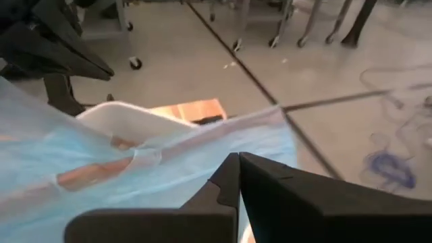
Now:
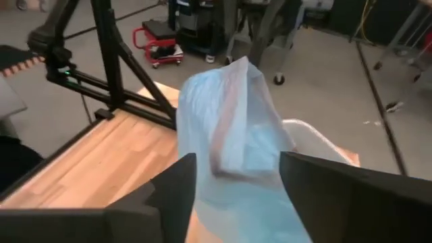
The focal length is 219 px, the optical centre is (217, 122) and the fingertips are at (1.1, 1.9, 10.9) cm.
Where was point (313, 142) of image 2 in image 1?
[138, 119]
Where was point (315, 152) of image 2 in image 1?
[147, 128]
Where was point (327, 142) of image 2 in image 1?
[153, 113]
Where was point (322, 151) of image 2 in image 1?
[153, 124]
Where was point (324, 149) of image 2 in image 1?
[154, 121]
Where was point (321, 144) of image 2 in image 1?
[148, 117]
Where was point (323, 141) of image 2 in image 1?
[148, 113]
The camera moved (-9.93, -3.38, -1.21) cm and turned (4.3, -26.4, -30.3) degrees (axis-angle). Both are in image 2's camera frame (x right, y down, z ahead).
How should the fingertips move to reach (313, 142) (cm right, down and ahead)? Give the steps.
Same point in image 1: (138, 119)
Lens distortion: small
Corrected for the turn = (138, 119) rotated by (-4.3, 26.4, 30.3) degrees = (245, 123)
Disparity in x = 245 − 313 = -68 px
Pixels from centre = 245 − 217 = 28 px
Depth = (focal length × move right − pixels from centre × move ahead) ÷ disparity = (219 × (-9.93) − 28 × (-1.21)) ÷ (-68) = (-2174.67 − (-33.88)) ÷ (-68) = -2140.79 ÷ (-68) = 31.5 cm
Right of the camera ≈ 14.0 cm
Down from the camera ≈ 2.9 cm
From the fingertips = (right, down, depth) − fingertips = (14.0, 2.9, 31.5) − (1.1, 1.9, 10.9) = (12.9, 1.0, 20.6) cm
If I closed now, would that point be between the fingertips? no
